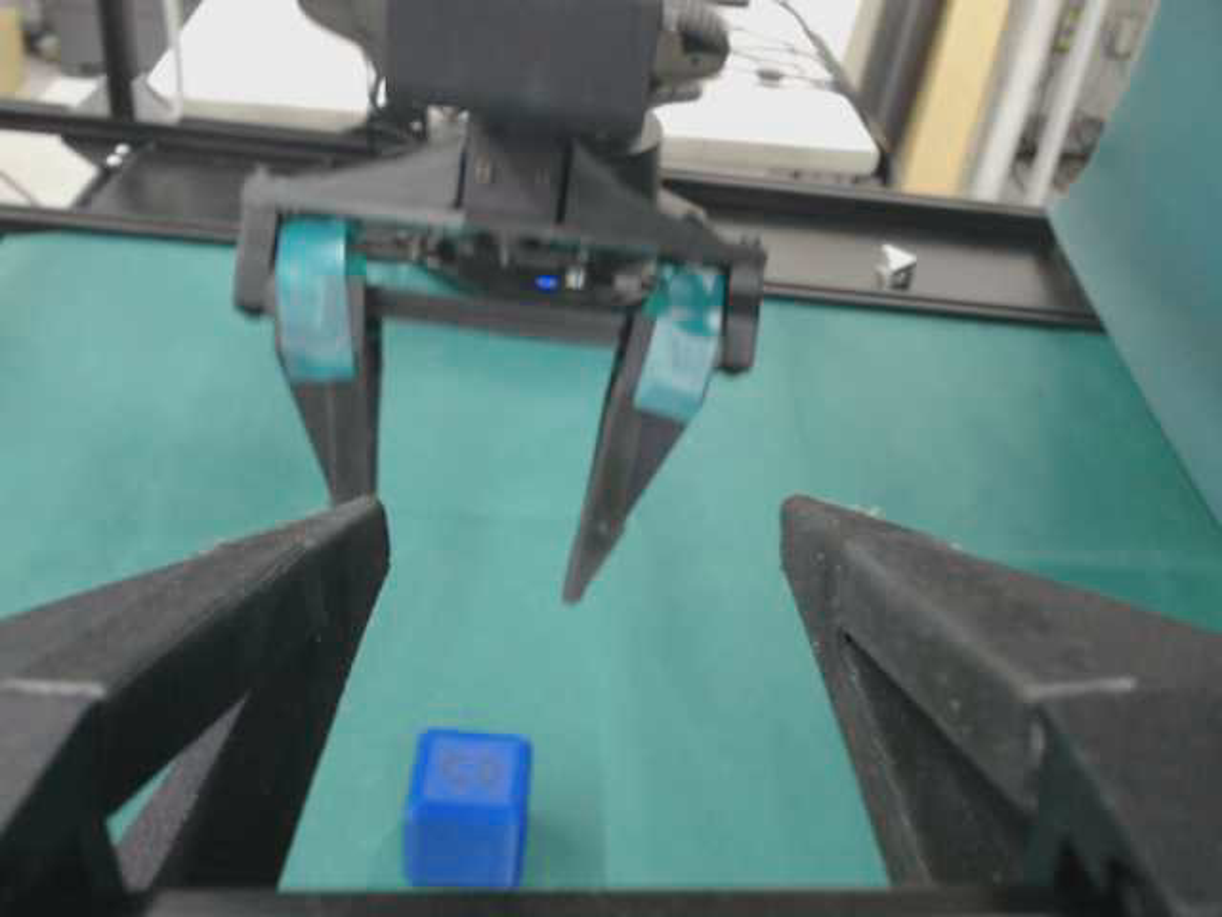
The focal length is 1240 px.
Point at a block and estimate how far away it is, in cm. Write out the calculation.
Position in the image: (468, 809)
Edges: (407, 805), (525, 813)
Span in the image = sqrt((525 - 407)^2 + (813 - 805)^2) = 118 px
Real span: about 3.8 cm
Distance = focal length * real span / span in the image = 1240 * 3.8 / 118 = 39.9 cm
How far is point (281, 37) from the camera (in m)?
1.05
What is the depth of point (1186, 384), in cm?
68.8
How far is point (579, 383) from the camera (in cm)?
68.2
